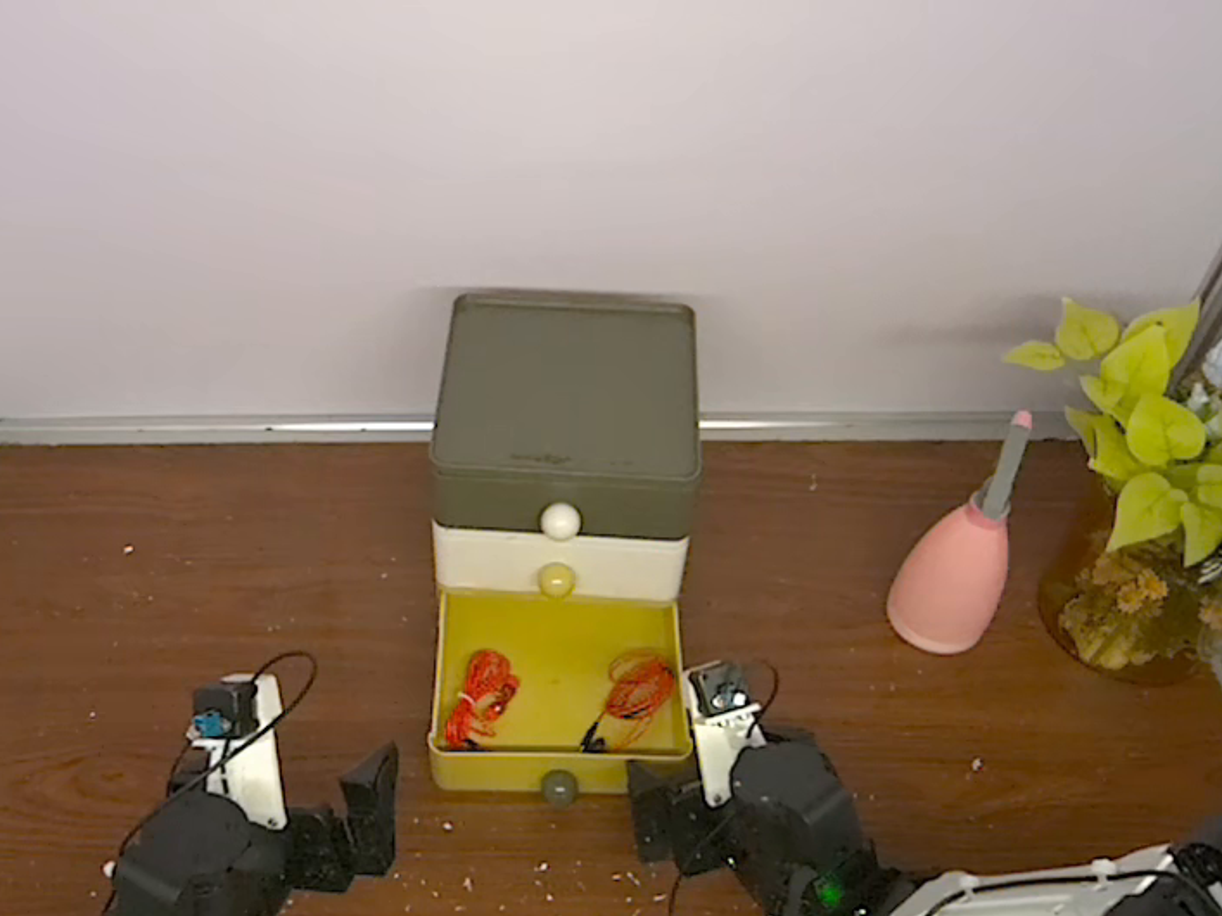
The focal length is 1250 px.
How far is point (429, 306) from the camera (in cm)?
103.6
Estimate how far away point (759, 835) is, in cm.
73.0
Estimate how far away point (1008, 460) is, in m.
0.954
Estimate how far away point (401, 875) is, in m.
0.943
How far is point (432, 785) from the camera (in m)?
0.987
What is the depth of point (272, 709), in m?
0.757
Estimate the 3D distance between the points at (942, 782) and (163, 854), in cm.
63.9
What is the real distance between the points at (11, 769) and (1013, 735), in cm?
81.4
